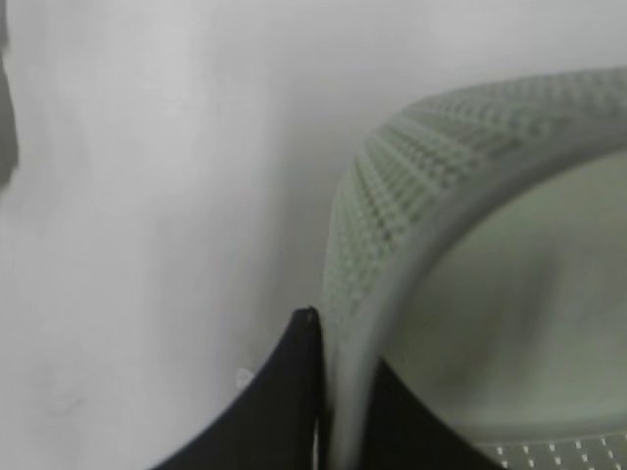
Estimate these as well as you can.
Which one's further back, the spot at pixel (210, 251) or the spot at pixel (522, 266)? Use a full sentence.
=> Of the spot at pixel (210, 251) and the spot at pixel (522, 266), the one farther from the camera is the spot at pixel (210, 251).
How much distance lies between the spot at pixel (332, 150) and the spot at pixel (522, 266), point to point? Use a full sentence.
=> The estimated distance from the spot at pixel (522, 266) to the spot at pixel (332, 150) is 8.2 cm.
How much distance separates the camera from the spot at pixel (332, 150)? Use a full sentence.
=> The z-distance from the camera to the spot at pixel (332, 150) is 19.2 cm.
